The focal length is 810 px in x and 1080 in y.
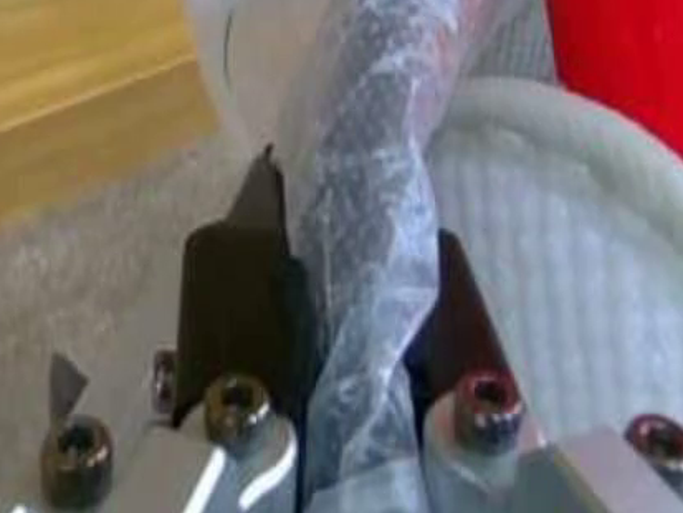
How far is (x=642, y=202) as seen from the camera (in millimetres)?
174

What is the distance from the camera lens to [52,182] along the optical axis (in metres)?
0.477

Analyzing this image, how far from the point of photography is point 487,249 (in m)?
0.178

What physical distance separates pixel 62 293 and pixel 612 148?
393 millimetres

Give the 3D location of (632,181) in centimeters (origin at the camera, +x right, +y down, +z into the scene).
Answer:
(5.9, -1.2, 17.4)

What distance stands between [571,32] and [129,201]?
393 millimetres

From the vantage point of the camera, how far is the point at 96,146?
1.574 feet

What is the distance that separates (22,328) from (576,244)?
1.250ft

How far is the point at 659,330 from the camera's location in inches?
6.64

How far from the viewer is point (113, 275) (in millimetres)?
517

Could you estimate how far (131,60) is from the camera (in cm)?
45.9

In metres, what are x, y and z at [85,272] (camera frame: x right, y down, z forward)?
(-0.166, 0.008, 0.505)

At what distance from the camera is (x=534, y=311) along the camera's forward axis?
17.1cm

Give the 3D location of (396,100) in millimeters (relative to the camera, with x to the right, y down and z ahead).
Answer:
(8, -18, 126)

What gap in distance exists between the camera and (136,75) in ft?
1.502
